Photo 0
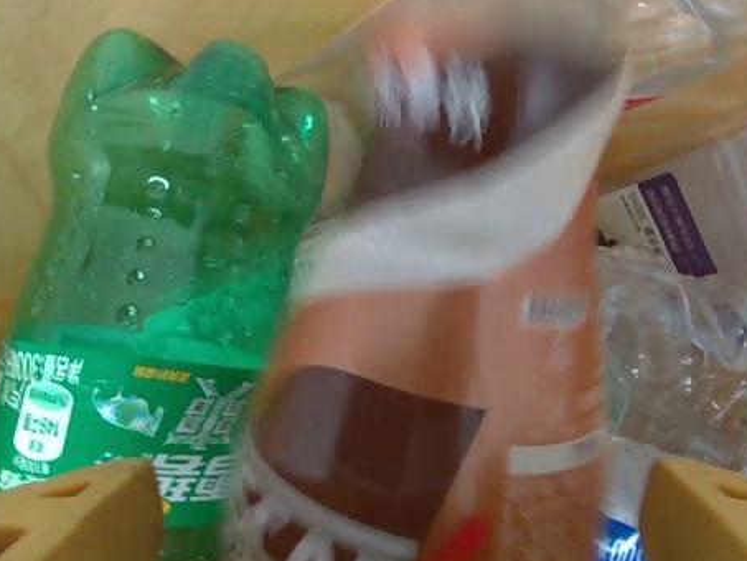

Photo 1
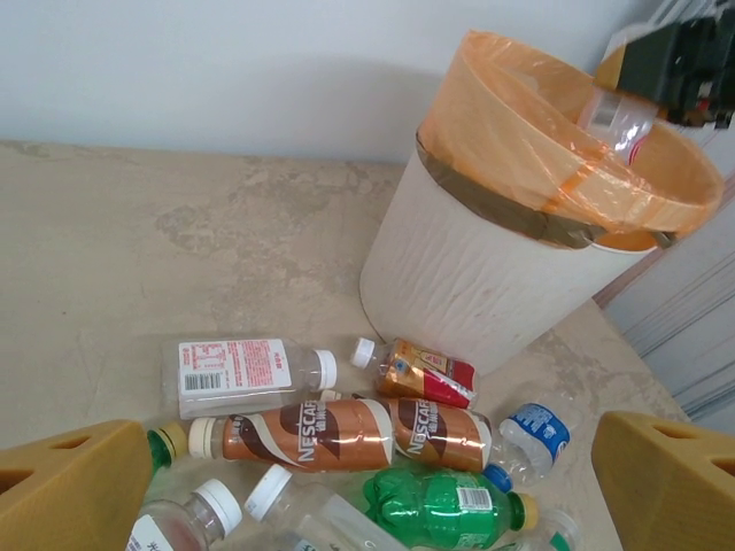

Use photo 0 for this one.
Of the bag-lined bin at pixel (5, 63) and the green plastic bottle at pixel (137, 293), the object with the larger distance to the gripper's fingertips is the bag-lined bin.
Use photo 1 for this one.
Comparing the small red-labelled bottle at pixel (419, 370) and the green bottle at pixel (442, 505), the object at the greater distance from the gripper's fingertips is the small red-labelled bottle.
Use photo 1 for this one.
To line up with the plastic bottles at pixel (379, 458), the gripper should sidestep right.
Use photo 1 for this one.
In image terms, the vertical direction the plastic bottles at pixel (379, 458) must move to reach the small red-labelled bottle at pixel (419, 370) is up.
